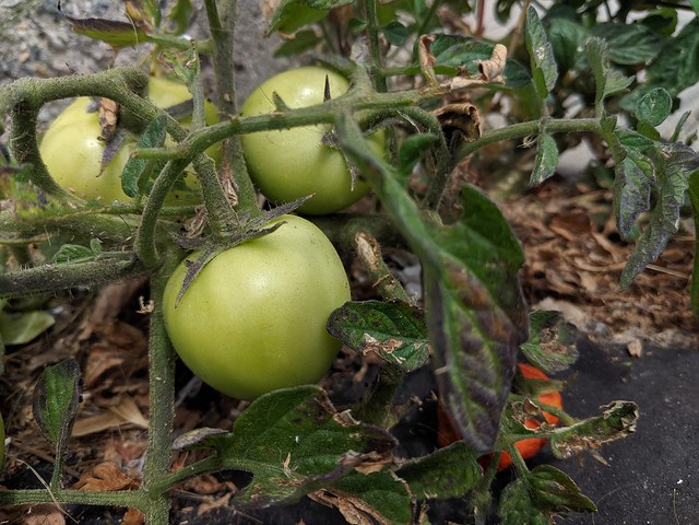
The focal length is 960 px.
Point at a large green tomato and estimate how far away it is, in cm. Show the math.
Position in the image: (259, 312)
Edge pixels: (187, 364), (335, 255)
Size in the image = sqrt((335 - 187)^2 + (364 - 255)^2) = 184 px
Real size ≈ 7.5 cm
Distance = focal length * real size / size in the image = 960 * 7.5 / 184 = 39.1 cm
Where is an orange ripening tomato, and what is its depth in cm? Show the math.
Position in the image: (522, 444)
Edge pixels: (439, 445), (561, 405)
Size in the image = sqrt((561 - 439)^2 + (445 - 405)^2) = 128 px
Real size ≈ 5.9 cm
Distance = focal length * real size / size in the image = 960 * 5.9 / 128 = 44.2 cm
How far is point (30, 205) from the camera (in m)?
0.36
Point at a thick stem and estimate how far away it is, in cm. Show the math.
Position in the image: (530, 130)
Edge pixels: (459, 149), (597, 119)
Size in the image = sqrt((597 - 459)^2 + (149 - 119)^2) = 141 px
Real size ≈ 5.8 cm
Distance = focal length * real size / size in the image = 960 * 5.8 / 141 = 39.5 cm
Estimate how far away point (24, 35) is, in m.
0.55
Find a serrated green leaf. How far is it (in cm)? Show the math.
Position in the image: (475, 315)
Edge pixels: (475, 188), (475, 448)
Size in the image = 448 - 188 = 260 px
Real size ≈ 8.1 cm
Distance = focal length * real size / size in the image = 960 * 8.1 / 260 = 29.9 cm
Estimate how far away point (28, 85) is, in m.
0.36
